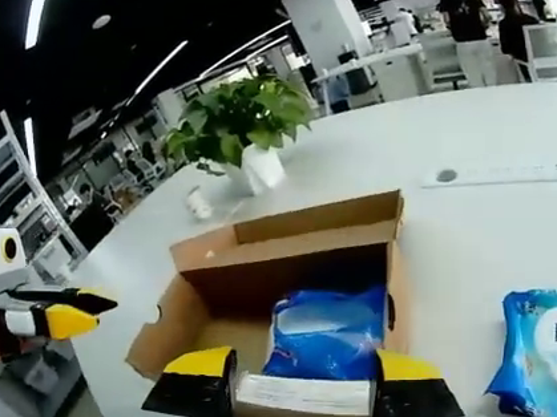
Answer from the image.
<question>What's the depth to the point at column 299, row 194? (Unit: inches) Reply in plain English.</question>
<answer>The range from the camera to the point at column 299, row 194 is 24.2in.</answer>
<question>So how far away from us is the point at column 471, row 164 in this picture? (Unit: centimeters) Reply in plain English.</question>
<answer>The z-distance from the camera to the point at column 471, row 164 is 40.6cm.</answer>
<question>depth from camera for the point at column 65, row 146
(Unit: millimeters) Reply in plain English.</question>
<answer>The distance between the lens and the point at column 65, row 146 is 4783mm.</answer>
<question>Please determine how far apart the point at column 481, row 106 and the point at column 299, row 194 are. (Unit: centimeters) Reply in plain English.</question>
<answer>Between the point at column 481, row 106 and the point at column 299, row 194, the distance is 55.5cm.</answer>
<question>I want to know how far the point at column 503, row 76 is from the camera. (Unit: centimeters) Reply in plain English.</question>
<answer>The estimated depth of the point at column 503, row 76 from the camera is 180.4cm.</answer>
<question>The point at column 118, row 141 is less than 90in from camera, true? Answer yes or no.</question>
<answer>no</answer>
